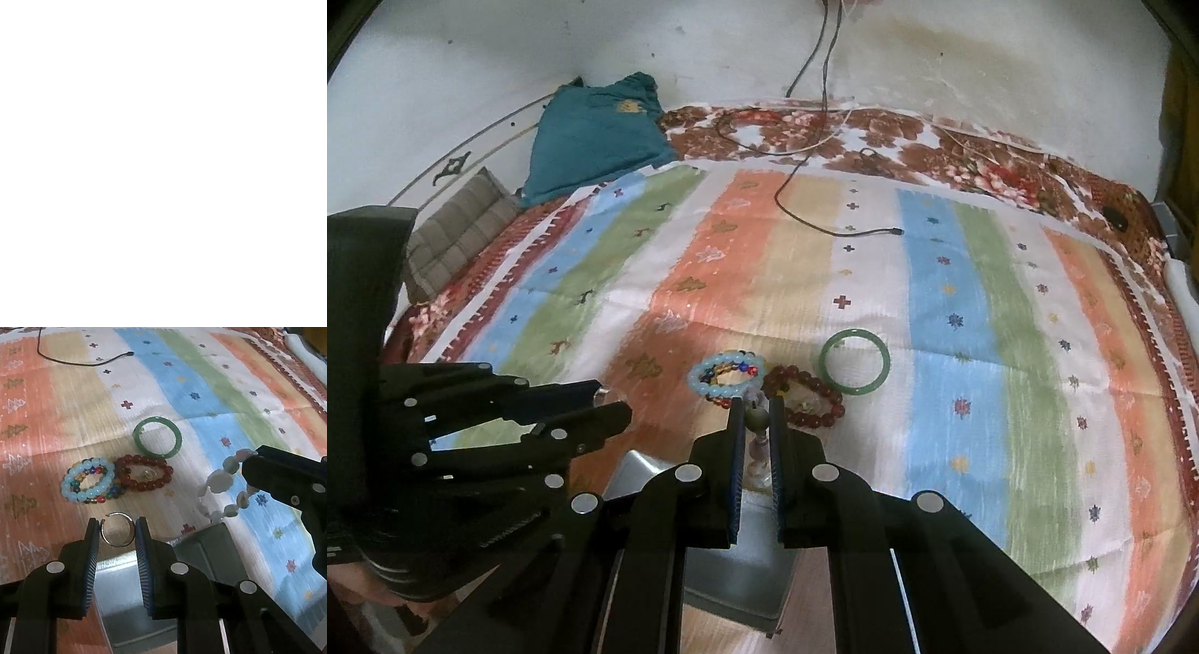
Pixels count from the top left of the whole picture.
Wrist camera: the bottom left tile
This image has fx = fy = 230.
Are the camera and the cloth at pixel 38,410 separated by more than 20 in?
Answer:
no
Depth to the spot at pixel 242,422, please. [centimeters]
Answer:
42.4 cm, roughly.
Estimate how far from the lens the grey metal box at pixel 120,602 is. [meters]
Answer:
Looks like 0.223 m.
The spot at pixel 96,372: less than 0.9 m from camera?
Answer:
yes
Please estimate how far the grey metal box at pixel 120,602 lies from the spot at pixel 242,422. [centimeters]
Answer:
They're about 38.3 cm apart.
